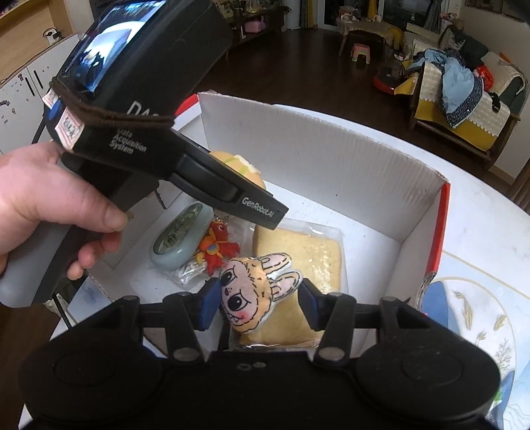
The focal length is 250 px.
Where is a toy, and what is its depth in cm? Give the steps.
Location: (214, 247)
Edge pixels: (196, 261), (228, 235)
Size in the image = √((228 - 196)² + (261 - 235)²) = 41 px
Physical size ≈ 3.7 cm
Depth = focal length · physical size / size in the image = 250 · 3.7 / 41 = 22.6 cm
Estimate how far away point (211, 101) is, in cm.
22.7
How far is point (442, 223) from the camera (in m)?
0.140
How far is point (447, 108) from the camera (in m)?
1.094
